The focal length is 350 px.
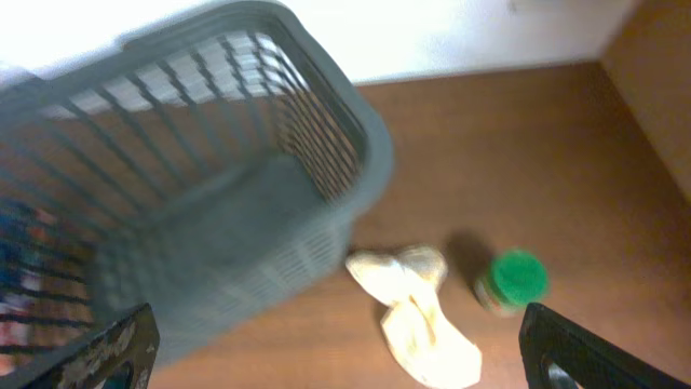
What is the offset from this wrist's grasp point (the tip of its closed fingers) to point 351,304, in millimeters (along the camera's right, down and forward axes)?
(13, 124, 408)

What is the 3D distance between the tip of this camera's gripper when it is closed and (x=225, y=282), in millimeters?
216

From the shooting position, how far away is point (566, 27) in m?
0.632

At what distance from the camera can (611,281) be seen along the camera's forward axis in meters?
0.499

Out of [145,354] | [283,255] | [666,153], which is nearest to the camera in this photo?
[145,354]

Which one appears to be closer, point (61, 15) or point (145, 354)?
point (145, 354)

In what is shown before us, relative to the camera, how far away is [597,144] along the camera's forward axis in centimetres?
60.9

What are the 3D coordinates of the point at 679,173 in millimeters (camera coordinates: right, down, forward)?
(549, -32, 565)

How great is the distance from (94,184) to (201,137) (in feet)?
0.499

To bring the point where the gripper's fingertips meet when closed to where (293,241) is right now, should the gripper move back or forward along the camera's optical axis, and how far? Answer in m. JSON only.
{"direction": "forward", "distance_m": 0.170}

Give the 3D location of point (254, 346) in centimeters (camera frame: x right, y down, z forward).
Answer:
(-12.2, 21.2, 48.3)

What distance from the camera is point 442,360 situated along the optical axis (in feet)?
1.382

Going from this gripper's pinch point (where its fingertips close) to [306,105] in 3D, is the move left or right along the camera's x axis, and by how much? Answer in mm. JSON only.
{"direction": "left", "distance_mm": 43}

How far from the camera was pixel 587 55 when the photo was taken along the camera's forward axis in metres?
0.699

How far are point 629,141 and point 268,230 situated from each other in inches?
25.22

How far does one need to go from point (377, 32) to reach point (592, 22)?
0.394 metres

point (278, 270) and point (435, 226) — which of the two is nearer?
point (278, 270)

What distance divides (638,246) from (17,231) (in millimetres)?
845

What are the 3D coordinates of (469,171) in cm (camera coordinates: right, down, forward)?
(21.6, -3.7, 59.6)

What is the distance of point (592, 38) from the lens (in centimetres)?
66.1

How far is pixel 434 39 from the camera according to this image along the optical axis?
0.626 meters

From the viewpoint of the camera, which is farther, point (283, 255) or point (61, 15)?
point (61, 15)

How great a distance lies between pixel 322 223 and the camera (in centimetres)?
26.6

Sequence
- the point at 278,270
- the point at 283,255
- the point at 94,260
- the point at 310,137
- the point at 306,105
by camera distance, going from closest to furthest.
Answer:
1. the point at 283,255
2. the point at 278,270
3. the point at 306,105
4. the point at 310,137
5. the point at 94,260

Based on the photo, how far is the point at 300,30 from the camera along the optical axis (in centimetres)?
36.3

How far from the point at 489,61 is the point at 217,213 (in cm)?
58.4

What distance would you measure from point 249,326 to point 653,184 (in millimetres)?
677
